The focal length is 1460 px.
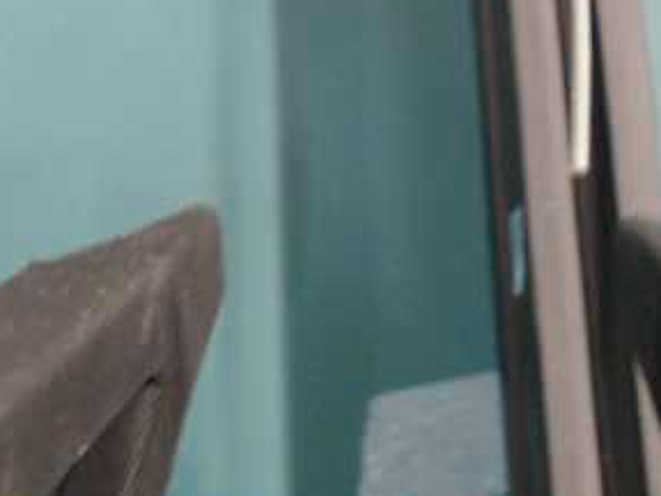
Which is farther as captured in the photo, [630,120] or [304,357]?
[304,357]

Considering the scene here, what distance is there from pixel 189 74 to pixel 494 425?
7.0 cm

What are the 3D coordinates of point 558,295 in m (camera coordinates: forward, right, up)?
(0.184, 0.029, -0.006)

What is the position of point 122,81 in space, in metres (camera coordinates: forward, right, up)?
(0.222, -0.031, 0.025)

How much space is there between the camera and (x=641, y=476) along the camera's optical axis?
0.610 ft

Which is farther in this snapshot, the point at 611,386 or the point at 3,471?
the point at 611,386

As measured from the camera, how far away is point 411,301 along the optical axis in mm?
219

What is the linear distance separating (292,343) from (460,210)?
0.03m

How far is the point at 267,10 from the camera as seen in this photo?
9.02 inches

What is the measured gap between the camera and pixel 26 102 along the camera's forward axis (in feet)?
0.72

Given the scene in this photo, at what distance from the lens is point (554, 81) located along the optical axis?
194 mm

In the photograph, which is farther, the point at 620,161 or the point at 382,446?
the point at 382,446

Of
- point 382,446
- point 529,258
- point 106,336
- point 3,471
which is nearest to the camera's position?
point 3,471

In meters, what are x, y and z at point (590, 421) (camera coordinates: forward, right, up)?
(0.181, 0.032, -0.022)

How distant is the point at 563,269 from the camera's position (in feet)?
0.61

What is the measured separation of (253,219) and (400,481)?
44 mm

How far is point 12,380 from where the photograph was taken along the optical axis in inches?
4.54

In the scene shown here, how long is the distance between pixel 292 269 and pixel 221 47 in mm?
37

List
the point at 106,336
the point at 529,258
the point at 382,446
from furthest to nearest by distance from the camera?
the point at 382,446 > the point at 529,258 > the point at 106,336

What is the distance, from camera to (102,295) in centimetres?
13.9

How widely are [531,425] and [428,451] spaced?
0.100ft

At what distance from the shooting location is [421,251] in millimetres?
222

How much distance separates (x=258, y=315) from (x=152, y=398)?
70 millimetres
